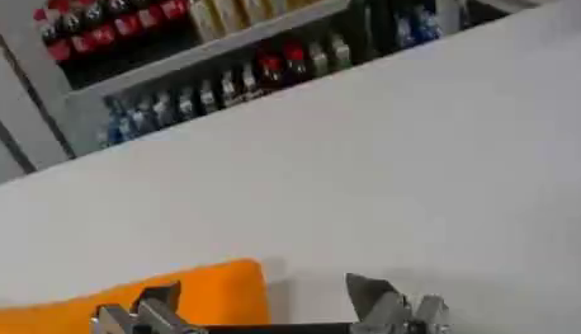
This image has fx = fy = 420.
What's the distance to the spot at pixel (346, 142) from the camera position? 0.41 meters
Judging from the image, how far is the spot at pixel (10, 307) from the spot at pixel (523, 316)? 0.38 meters
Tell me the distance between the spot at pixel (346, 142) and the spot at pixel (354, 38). 0.98 meters
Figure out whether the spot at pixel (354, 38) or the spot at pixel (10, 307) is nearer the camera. The spot at pixel (10, 307)
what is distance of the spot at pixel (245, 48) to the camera 1.45 meters
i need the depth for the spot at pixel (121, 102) 1.51 meters
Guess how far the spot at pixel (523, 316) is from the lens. 0.21 meters
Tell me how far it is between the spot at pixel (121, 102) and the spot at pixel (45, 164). 0.82 meters
